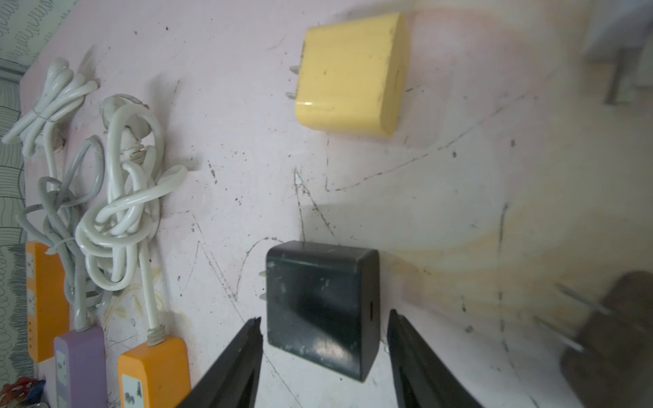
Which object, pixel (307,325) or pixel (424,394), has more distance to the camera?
Pixel (307,325) is deeper.
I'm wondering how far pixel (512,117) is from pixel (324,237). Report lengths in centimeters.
About 9.7 cm apart.
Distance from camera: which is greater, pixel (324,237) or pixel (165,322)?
pixel (165,322)
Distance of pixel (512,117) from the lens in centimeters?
Depth: 8.8 cm.
